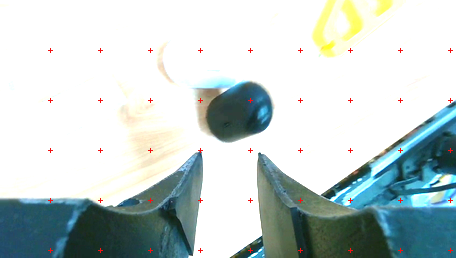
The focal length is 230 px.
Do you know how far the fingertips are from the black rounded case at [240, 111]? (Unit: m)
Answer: 0.033 m.
